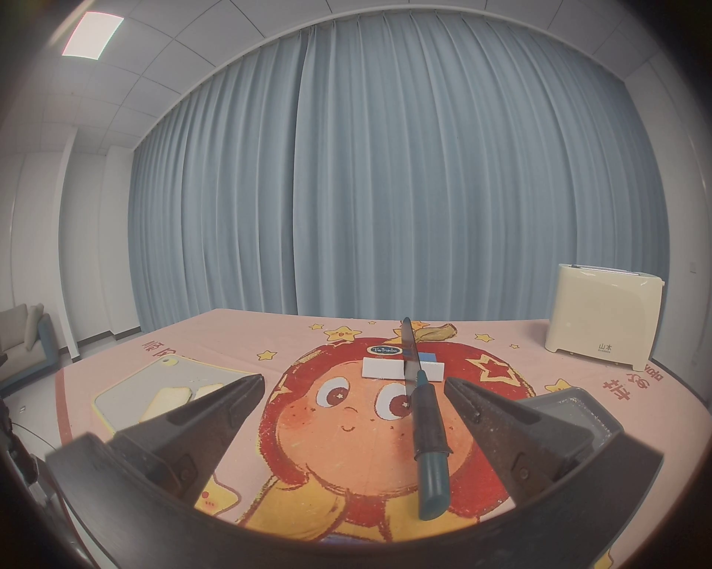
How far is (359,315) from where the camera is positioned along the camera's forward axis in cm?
103.9

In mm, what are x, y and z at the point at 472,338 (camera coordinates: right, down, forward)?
(244, 112, 356)

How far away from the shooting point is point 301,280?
1.03 m

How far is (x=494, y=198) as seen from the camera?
0.76m

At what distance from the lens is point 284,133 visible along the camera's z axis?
0.92m

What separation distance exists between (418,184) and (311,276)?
729 millimetres

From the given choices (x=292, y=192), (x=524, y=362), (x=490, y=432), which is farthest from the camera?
(x=292, y=192)

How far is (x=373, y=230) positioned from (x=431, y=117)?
0.69 m

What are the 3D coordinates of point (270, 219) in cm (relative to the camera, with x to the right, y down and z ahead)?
(-49.9, -38.3, 104.2)

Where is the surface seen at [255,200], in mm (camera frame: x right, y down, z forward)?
(-611, -511, 1037)

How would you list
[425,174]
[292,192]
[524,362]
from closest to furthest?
[524,362] < [425,174] < [292,192]

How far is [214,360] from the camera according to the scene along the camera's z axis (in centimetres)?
29.0

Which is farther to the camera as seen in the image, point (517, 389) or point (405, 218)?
point (405, 218)

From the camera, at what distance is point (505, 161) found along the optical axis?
2.312 ft

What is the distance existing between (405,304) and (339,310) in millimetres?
349

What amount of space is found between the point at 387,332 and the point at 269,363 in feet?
0.82

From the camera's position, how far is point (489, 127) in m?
0.68

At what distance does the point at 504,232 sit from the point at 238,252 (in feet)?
5.11

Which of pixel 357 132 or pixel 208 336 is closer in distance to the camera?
pixel 208 336

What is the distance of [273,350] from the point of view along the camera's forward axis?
34.1 centimetres

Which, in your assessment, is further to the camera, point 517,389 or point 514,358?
point 514,358

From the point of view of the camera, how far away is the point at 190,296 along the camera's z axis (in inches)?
53.68

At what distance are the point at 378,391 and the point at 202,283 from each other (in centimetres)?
166.5
